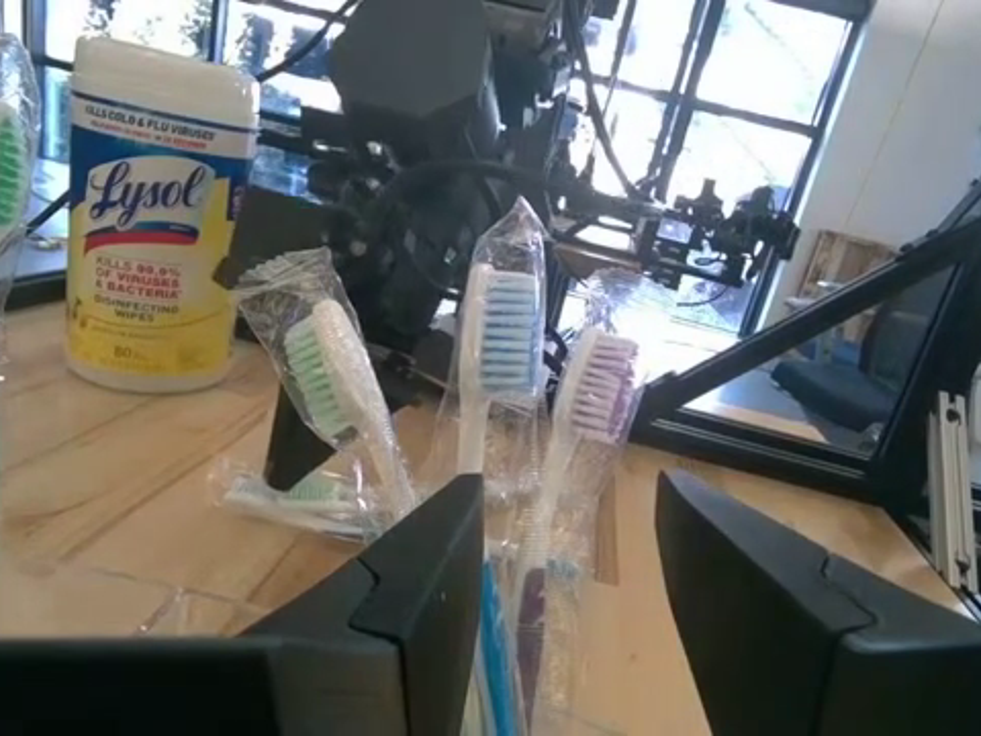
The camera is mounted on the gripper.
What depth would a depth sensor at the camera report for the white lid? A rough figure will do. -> 38 cm
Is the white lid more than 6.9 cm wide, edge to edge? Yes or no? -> no
